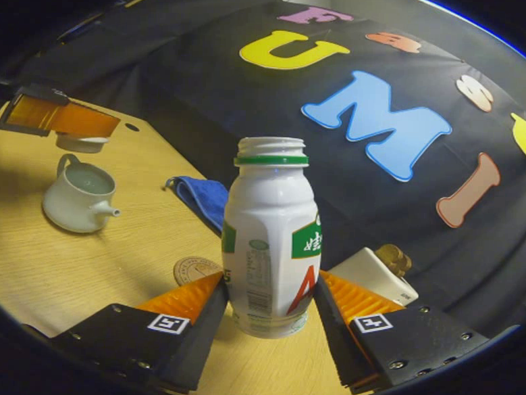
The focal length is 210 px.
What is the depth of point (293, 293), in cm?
11.1
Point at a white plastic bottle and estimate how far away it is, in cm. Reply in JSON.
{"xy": [273, 230], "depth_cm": 9.9}
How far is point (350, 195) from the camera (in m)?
0.492
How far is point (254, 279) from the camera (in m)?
0.109
